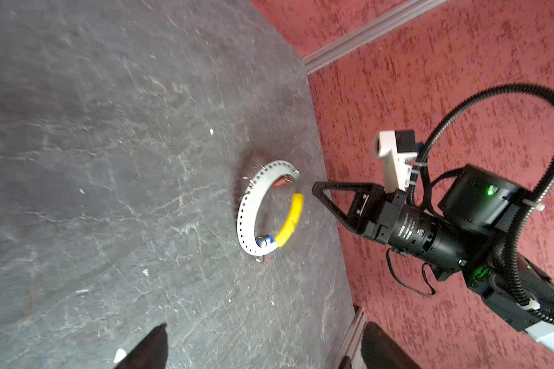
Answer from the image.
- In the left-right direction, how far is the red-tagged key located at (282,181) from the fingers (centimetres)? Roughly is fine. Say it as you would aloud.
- Three centimetres right.
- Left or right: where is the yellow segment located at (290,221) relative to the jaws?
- Right.
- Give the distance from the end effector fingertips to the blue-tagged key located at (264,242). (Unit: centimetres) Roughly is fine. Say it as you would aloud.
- Twenty-six centimetres.
